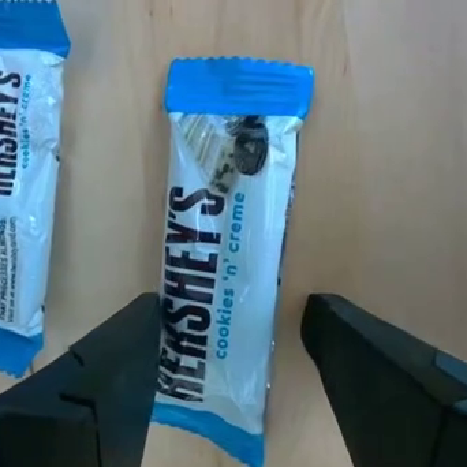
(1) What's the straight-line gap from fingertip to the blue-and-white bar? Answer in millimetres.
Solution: Roughly 24 mm
